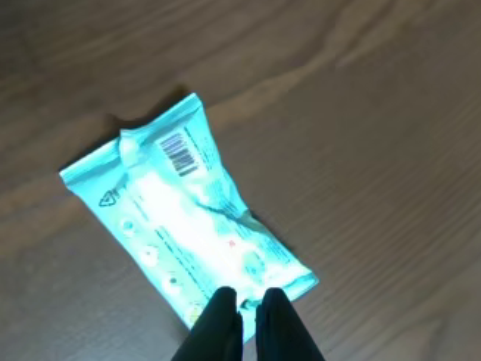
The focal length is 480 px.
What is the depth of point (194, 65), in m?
0.296
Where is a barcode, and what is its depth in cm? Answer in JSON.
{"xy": [174, 145], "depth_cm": 26.2}
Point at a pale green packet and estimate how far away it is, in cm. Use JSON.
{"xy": [150, 181], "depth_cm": 25.3}
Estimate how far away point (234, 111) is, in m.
0.298
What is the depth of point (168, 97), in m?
0.288
